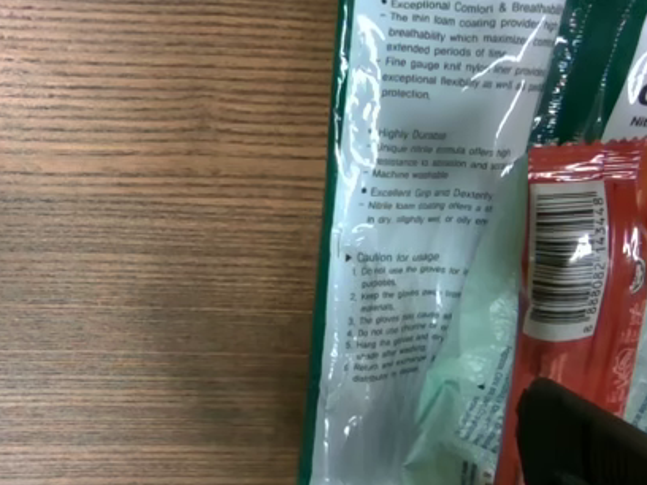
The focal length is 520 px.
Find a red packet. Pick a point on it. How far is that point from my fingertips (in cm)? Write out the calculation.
Where the fingertips would meet: pixel (245, 411), depth: about 9.5 cm
Red packet: pixel (592, 217), depth: about 10.0 cm
Ahead = object depth - fingertip depth = 10.0 - 9.5 = 0.5 cm
Right of the fingertips: about 6.8 cm
Down from the fingertips: about -3.6 cm
Total distance = sqrt(ahead^2 + right^2 + down^2) = sqrt(0.5^2 + 6.8^2 + (-3.6)^2) = 7.7 cm
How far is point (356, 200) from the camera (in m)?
0.134
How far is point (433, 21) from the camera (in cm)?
12.5
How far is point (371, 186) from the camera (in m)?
0.133
